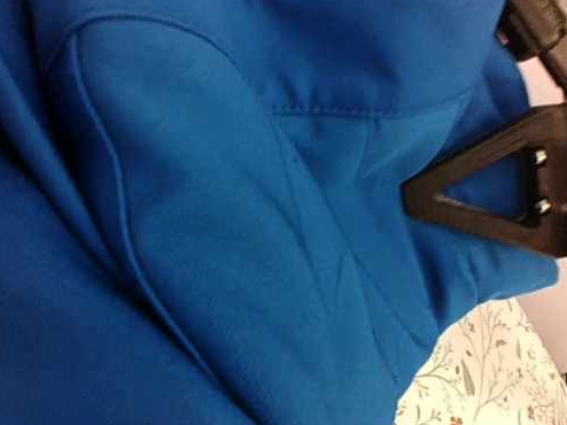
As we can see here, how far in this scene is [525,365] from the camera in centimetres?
35.7

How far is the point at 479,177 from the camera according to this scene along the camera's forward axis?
0.519 ft

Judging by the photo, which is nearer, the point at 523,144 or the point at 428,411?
the point at 523,144

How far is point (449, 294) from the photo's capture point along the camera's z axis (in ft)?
0.55

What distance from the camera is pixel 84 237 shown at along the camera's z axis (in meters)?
0.06

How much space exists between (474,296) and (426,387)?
110mm

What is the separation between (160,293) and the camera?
59 millimetres

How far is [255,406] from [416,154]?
0.12m

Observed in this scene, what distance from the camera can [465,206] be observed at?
162mm

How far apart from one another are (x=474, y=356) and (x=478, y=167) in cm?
22.4

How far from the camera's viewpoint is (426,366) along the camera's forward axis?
0.25m

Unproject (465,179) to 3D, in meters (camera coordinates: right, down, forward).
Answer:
(0.081, -0.015, 0.161)

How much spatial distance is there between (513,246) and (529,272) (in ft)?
0.06

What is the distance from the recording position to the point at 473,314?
1.107 feet

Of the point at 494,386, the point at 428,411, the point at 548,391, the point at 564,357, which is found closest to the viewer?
the point at 428,411

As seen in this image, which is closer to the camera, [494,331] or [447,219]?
[447,219]

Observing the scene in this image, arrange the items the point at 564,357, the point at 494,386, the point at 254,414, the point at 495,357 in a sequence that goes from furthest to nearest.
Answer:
the point at 564,357 → the point at 495,357 → the point at 494,386 → the point at 254,414

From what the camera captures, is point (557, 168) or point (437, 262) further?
point (437, 262)

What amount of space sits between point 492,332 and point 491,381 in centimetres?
6.3

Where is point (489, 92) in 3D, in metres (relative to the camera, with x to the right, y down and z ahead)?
(0.090, -0.053, 0.150)

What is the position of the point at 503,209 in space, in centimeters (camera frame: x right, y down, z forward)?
(9.9, -0.2, 15.7)

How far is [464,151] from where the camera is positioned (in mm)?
156

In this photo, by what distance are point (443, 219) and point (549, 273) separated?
0.07 metres
